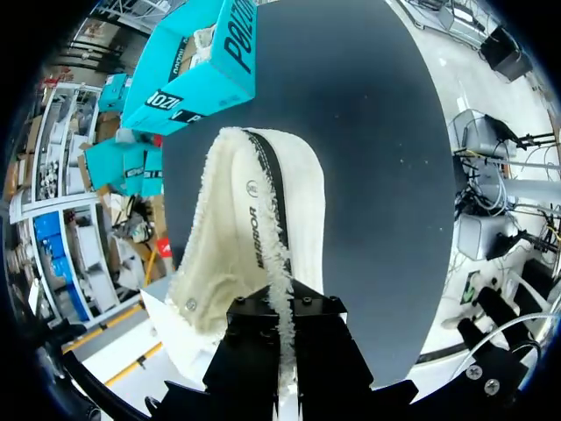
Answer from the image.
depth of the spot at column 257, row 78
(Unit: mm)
The spot at column 257, row 78 appears at a camera distance of 313 mm.
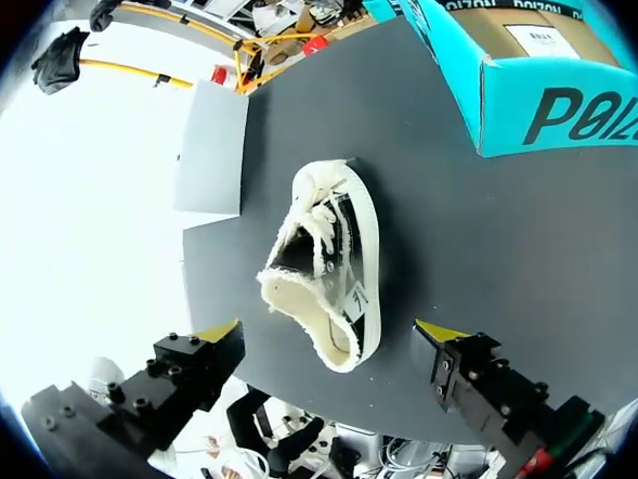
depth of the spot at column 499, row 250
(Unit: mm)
The spot at column 499, row 250 appears at a camera distance of 181 mm.
